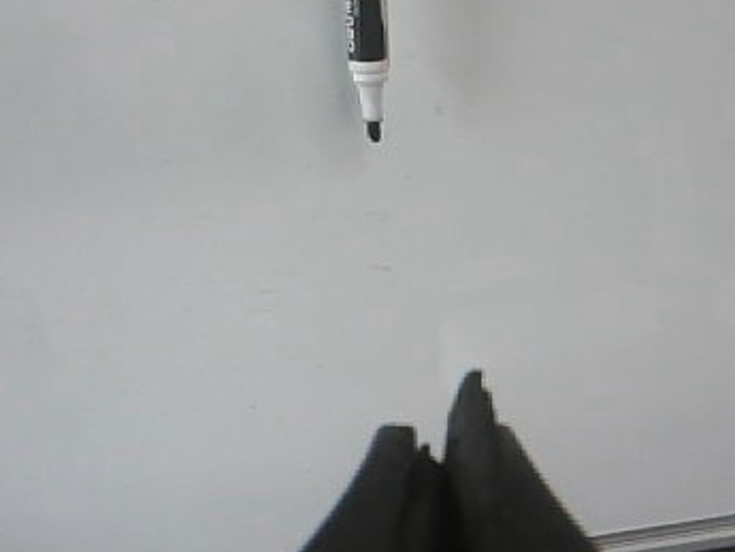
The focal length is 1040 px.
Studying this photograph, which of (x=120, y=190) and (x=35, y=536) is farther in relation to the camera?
(x=35, y=536)

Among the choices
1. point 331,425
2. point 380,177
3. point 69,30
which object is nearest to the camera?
point 69,30

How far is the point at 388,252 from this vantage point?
0.424 m

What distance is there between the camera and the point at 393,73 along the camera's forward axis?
39.2cm

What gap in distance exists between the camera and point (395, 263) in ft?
1.398

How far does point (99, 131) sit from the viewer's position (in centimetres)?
39.5

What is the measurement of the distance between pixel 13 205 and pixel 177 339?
8.2 cm

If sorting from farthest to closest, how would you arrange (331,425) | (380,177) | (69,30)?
(331,425) → (380,177) → (69,30)

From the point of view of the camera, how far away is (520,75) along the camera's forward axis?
39.5 cm

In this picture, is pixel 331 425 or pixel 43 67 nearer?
pixel 43 67

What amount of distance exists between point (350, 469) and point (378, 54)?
196 millimetres

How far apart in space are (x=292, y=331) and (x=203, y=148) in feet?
0.281

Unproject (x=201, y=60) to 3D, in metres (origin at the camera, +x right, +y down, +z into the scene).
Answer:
(-0.060, -0.078, 0.386)

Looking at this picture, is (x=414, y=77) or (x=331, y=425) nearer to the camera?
(x=414, y=77)

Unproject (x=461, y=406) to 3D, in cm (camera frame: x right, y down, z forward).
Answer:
(1.1, 1.6, 12.6)

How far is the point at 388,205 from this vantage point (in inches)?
16.33

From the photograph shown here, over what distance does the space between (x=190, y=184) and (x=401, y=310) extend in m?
0.100

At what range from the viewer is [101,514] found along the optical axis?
470mm

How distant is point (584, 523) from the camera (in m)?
0.491

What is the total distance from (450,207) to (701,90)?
10.9 centimetres

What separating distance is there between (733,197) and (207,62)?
217mm

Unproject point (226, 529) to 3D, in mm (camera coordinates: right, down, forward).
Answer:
(-63, 114, 478)

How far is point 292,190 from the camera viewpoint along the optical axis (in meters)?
0.410
